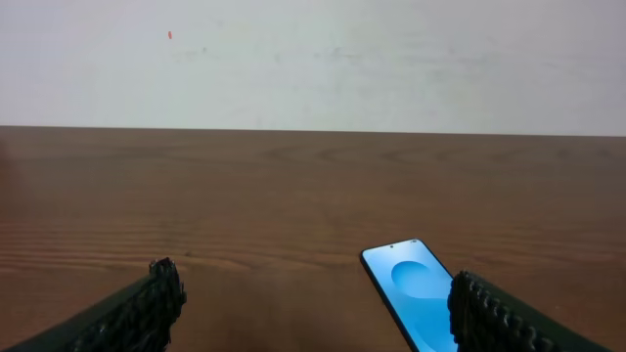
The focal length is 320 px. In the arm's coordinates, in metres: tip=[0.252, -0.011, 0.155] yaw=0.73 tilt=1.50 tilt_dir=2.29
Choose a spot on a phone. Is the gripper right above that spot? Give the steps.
Phone: at (412, 279)
Spot straight below the gripper: below the image
Error right in the image ≈ 0.102 m
Error up in the image ≈ 0.148 m
Image right, in the arm's axes = (cos(yaw), sin(yaw)) = (cos(0.73), sin(0.73)) = (0.745, 0.667)
Image up, in the arm's axes = (-sin(yaw), cos(yaw)) = (-0.667, 0.745)
Move = error right · image right + error up · image up = 0.102 · (0.745, 0.667) + 0.148 · (-0.667, 0.745) = (-0.023, 0.178) m
Target = tip + move = (0.252, -0.011) + (-0.023, 0.178) = (0.229, 0.167) m
Length of the move = √((-0.023)² + 0.178²) = 0.179 m
Lined up (within 0.02 m)? 0.179 ≥ 0.02, so no
